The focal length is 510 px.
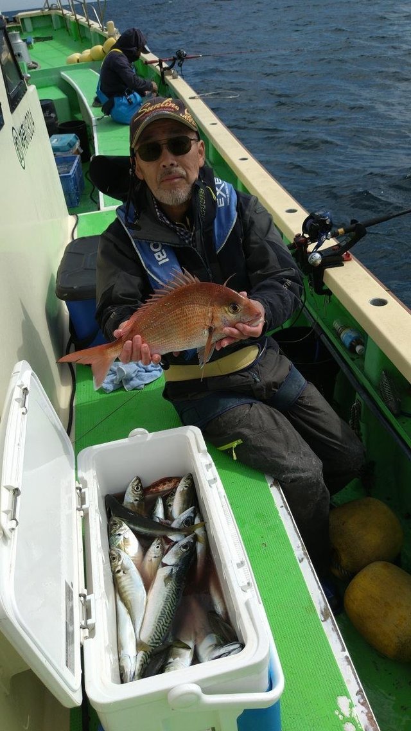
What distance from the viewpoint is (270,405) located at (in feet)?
9.34

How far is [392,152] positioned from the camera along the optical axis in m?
9.57

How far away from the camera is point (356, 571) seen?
2781 mm

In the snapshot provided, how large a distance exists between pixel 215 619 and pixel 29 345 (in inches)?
64.3

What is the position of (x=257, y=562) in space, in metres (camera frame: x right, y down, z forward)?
(0.23, 0.86, 2.24)

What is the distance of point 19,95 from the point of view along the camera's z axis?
11.7 ft

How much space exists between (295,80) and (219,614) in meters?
15.9

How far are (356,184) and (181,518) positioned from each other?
816cm

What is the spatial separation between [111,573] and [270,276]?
1.63 metres

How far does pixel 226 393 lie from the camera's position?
274cm

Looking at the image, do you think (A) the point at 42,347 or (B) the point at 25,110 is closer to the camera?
(A) the point at 42,347

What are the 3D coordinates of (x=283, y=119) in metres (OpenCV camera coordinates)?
(1.83, -5.77, 12.06)

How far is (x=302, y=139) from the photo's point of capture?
10.9 m

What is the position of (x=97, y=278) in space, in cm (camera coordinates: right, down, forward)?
(-58, -47, 277)

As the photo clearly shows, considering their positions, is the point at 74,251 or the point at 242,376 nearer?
the point at 242,376

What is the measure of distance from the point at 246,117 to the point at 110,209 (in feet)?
28.6

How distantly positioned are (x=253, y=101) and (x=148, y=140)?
1252 cm

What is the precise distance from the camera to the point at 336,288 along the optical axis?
123 inches

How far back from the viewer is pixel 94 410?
319 centimetres

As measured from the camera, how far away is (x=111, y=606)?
6.04 feet

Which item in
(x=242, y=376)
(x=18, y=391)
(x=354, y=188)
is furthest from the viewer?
(x=354, y=188)

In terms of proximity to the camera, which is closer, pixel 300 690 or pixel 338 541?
pixel 300 690

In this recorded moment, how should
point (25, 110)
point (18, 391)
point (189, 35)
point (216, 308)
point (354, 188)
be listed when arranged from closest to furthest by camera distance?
1. point (18, 391)
2. point (216, 308)
3. point (25, 110)
4. point (354, 188)
5. point (189, 35)
